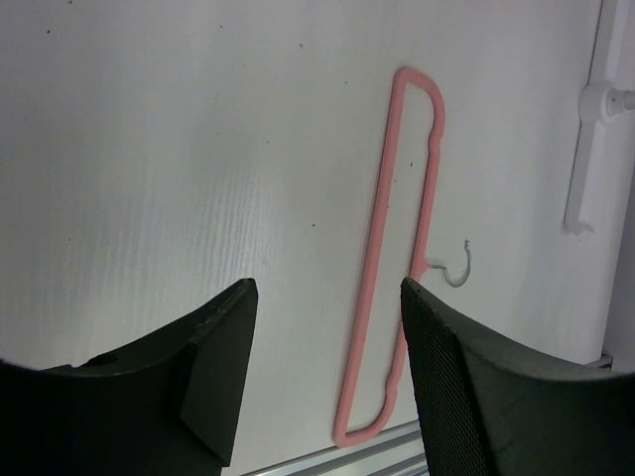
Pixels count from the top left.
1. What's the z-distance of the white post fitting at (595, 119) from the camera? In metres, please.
about 0.516m
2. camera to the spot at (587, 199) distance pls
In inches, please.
about 21.1in
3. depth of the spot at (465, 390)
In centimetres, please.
about 7.8cm
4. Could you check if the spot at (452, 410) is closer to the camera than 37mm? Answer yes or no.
no
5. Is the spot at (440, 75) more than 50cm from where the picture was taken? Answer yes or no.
no
